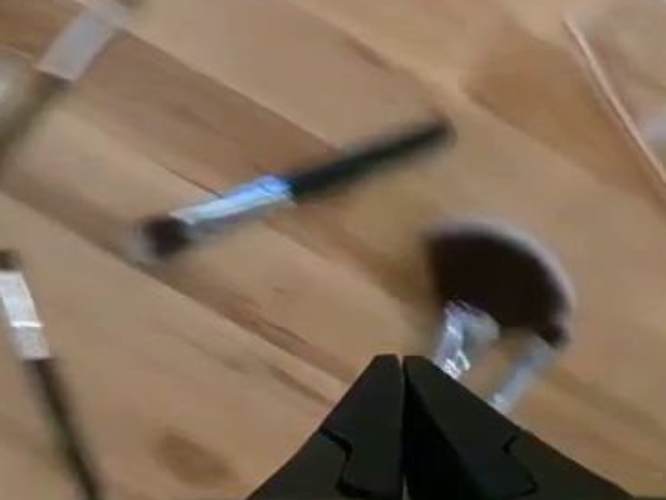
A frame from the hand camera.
Q1. How much distance lies between point (473, 4) and point (615, 274), point to point? [mm] A rough figure will do.
A1. 128 millimetres

Q2. How much distance lies between point (64, 84) and point (486, 488), point to point? [mm] A rough figure will do.
A2. 244 millimetres

Q3. How much distance lies between point (590, 174) and point (134, 393), point to point? [mm] A rough figure will do.
A3. 215 millimetres

Q4. Tell me how far into the scene point (64, 84) sits, measured from the camera. [mm] A rough figure will do.
A4. 248 millimetres

Q5. Which is the more distant of point (486, 488) and point (473, 4)?
A5. point (473, 4)

